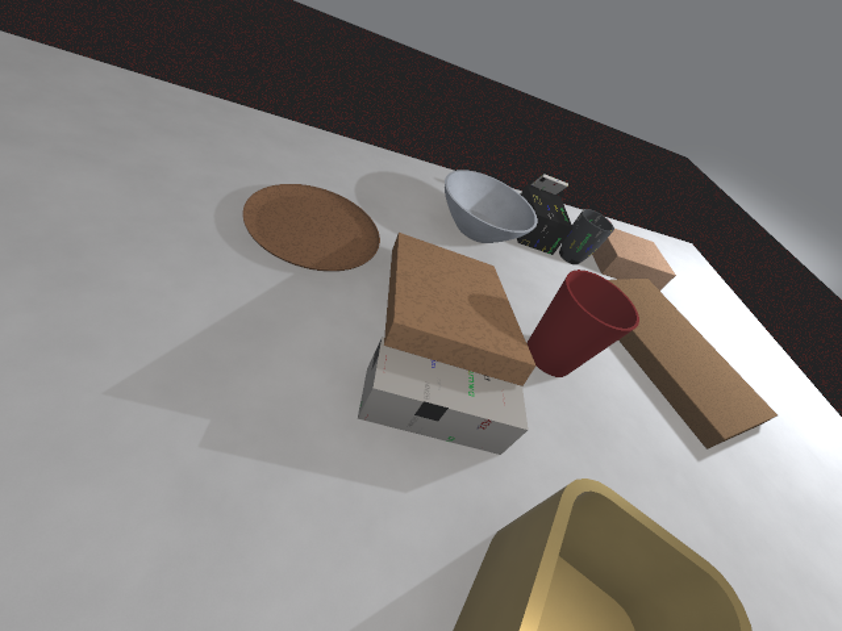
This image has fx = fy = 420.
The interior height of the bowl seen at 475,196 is 44 millimeters.
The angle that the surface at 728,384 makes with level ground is 0°.
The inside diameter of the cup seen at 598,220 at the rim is 48 millimeters.
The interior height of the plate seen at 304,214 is 8 millimeters.
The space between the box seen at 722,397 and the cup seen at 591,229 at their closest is 50 millimeters.
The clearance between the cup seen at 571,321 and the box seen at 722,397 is 104 millimeters.
